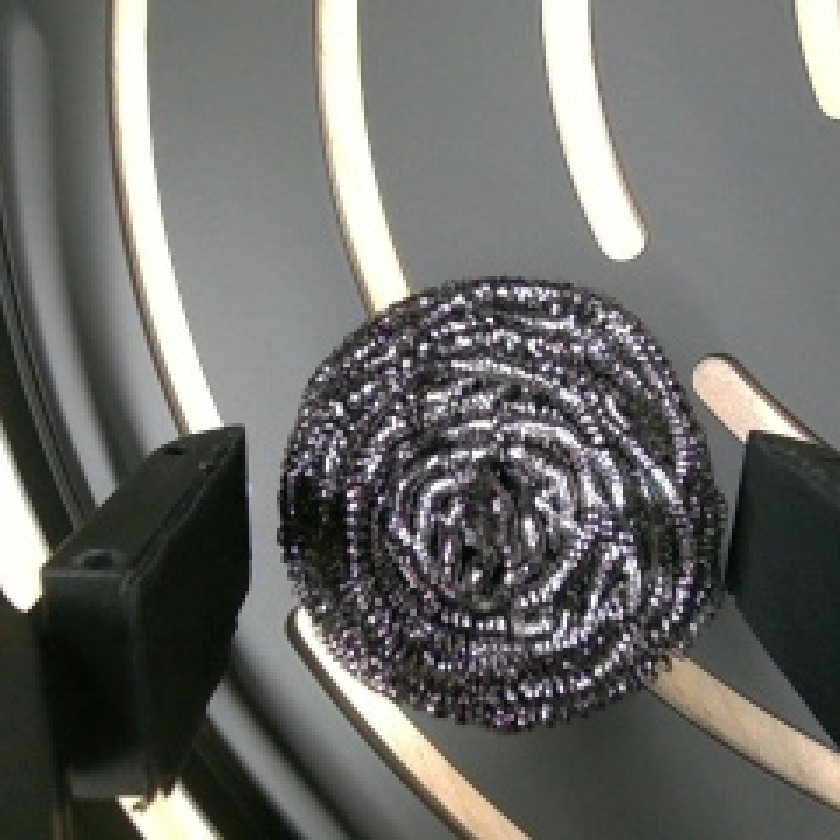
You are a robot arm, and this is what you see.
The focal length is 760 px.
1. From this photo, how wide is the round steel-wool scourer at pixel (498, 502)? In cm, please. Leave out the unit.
5
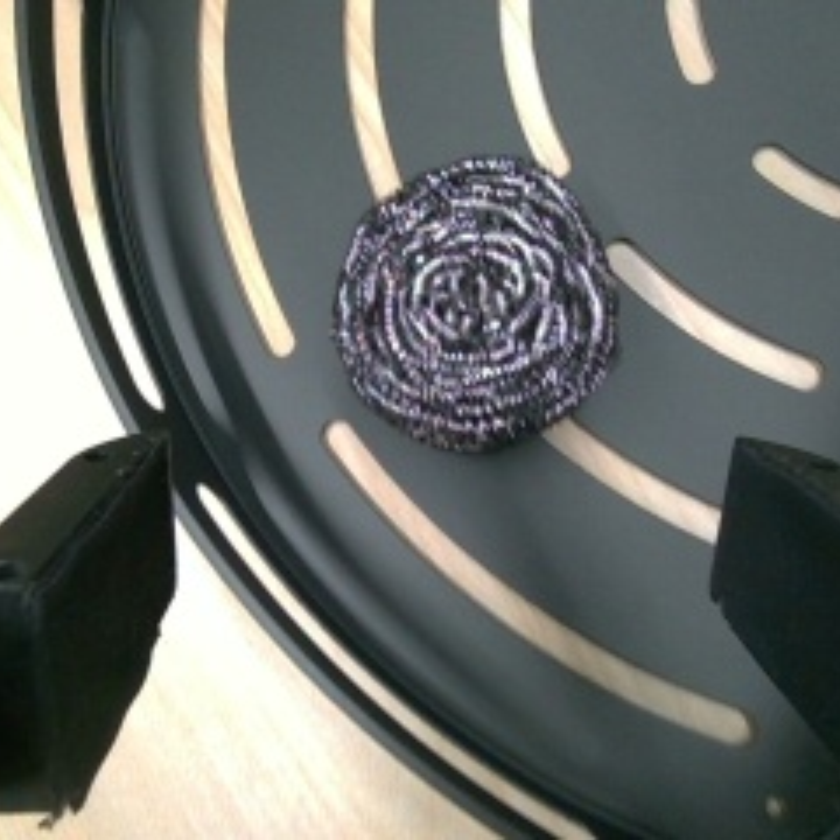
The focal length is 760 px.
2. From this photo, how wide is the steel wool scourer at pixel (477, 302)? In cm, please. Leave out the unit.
5
